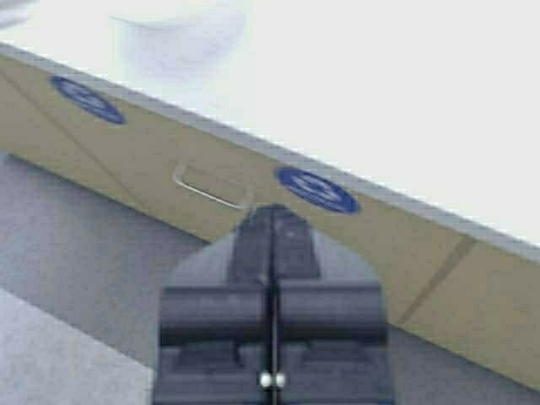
Does the point at (162, 277) or the point at (412, 191) sit farther from the camera?

the point at (162, 277)

I'd like the distance from the camera to the point at (130, 293).

~1.300 m

Give me the depth of the point at (504, 117).

~0.406 m

What's the depth of the point at (152, 31) in this frame?

~0.463 m

Is the point at (84, 293) less than 2.4 m away from where the picture was taken? Return a boolean.

true

Quick check: how far is the point at (152, 31) from the point at (412, 191)?

~0.257 m

How far are the point at (84, 293) and the point at (162, 277) from each other?

~0.194 m

